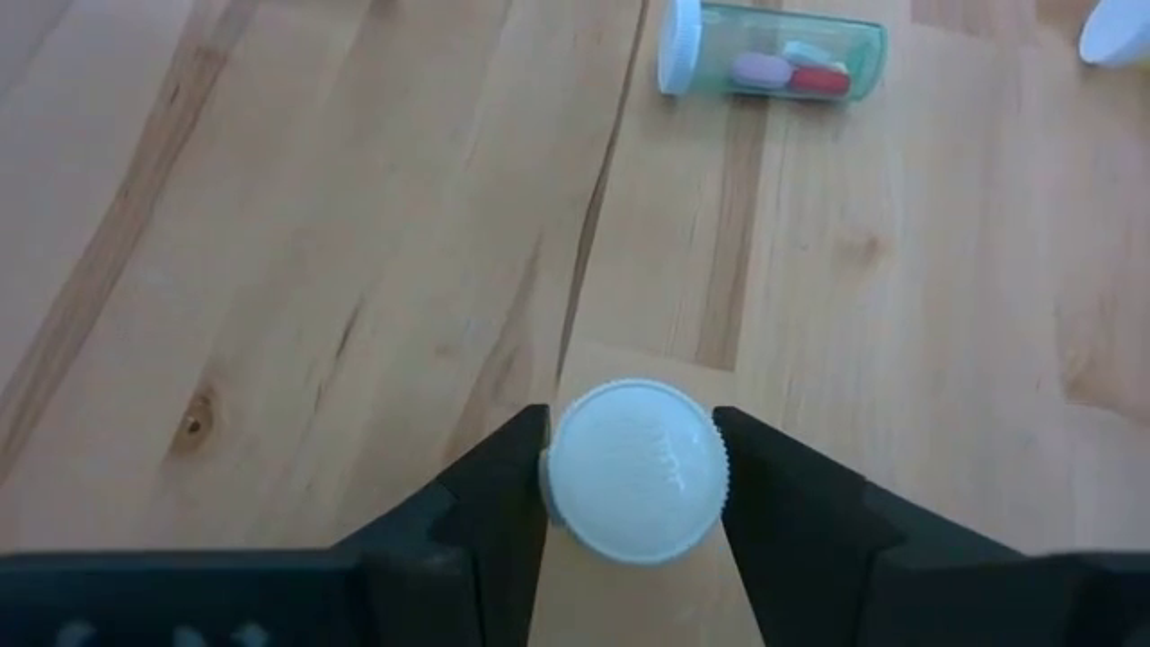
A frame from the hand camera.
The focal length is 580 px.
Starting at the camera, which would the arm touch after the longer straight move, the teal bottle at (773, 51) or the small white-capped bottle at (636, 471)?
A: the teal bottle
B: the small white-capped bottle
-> A
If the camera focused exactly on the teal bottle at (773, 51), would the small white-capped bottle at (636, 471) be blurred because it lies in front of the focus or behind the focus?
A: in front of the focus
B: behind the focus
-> A
